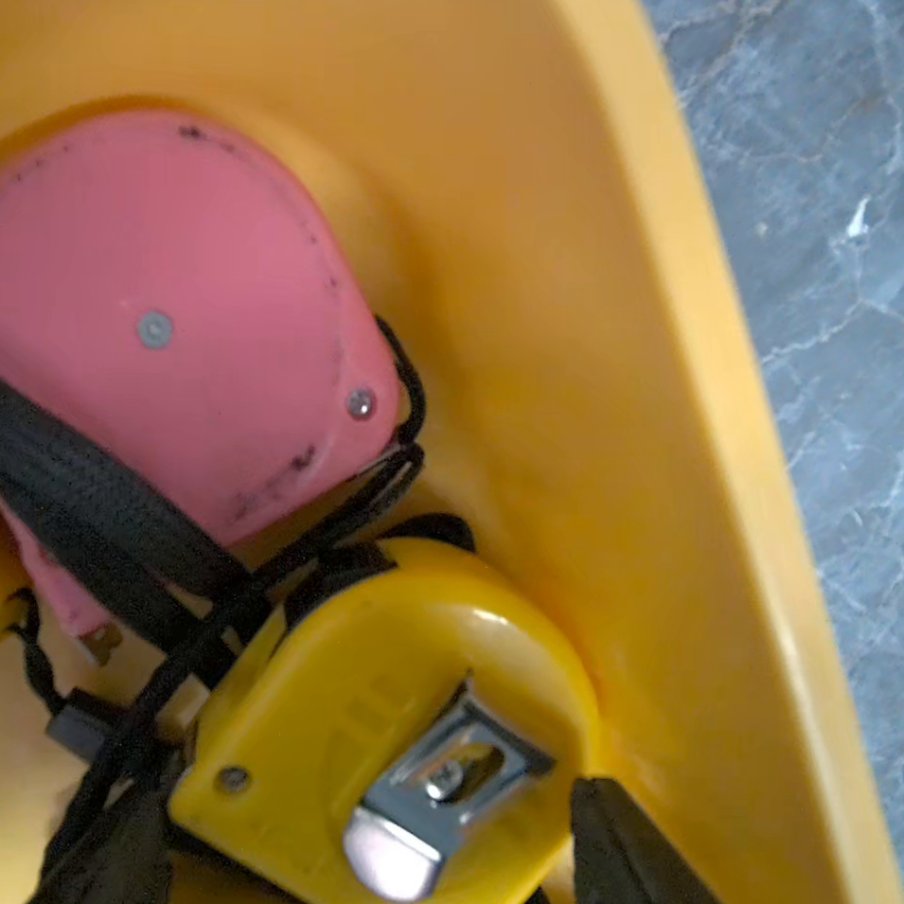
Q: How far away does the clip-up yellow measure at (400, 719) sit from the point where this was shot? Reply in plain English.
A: Measured from the camera, the clip-up yellow measure at (400, 719) is 90 millimetres away.
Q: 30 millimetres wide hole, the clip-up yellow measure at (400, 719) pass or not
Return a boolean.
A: False
